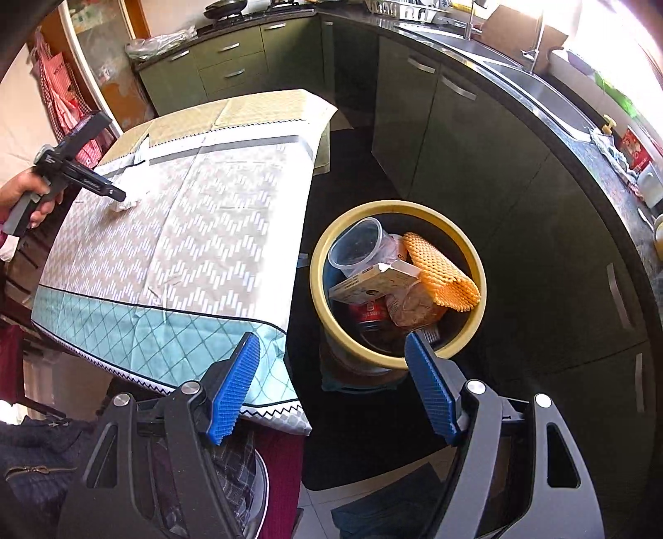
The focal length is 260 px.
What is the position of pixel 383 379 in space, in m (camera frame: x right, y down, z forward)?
(0.130, 0.252, 0.562)

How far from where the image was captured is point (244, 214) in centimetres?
30.1

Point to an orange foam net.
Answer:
[439,274]

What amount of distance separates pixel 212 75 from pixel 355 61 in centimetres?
102.4

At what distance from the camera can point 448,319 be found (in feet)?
1.081

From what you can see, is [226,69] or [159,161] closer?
[159,161]

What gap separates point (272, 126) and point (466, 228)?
24.45 inches

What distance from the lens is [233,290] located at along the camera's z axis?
25.8 centimetres

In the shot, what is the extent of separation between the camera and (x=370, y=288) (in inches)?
12.81

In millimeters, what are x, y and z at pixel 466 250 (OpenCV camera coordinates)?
(194, -33, 322)

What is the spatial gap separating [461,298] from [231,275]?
26.9cm

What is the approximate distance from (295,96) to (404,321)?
1.577 feet

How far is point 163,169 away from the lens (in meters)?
0.364

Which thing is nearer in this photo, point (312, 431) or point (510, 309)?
point (510, 309)

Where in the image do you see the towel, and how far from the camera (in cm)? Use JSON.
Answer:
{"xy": [133, 191], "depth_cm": 31.3}

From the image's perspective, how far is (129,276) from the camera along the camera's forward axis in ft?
0.894

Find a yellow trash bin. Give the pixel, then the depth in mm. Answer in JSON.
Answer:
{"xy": [477, 265], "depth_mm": 306}

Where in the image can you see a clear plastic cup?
[361,245]

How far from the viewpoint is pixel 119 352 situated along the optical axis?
227mm

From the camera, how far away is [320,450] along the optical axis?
747mm
